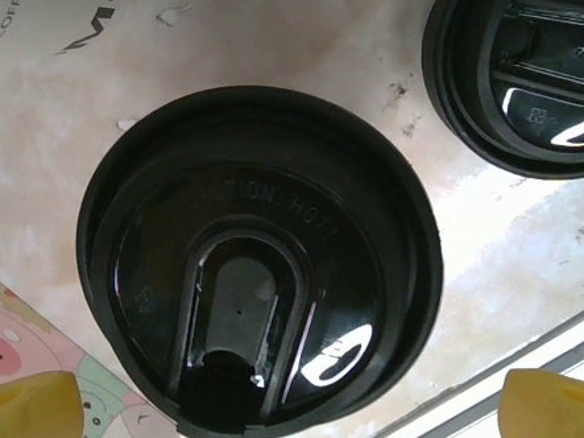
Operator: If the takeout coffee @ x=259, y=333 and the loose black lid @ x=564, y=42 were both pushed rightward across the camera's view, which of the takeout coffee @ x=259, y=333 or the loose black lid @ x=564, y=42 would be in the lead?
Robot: the loose black lid
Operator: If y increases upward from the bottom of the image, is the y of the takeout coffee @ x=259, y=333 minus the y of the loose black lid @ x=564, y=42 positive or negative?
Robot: negative
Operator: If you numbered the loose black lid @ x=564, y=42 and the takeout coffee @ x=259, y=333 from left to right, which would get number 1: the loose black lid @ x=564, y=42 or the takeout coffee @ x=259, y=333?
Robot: the takeout coffee
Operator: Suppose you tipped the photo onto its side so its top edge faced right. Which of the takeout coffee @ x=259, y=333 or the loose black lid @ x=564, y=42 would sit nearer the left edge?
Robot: the takeout coffee
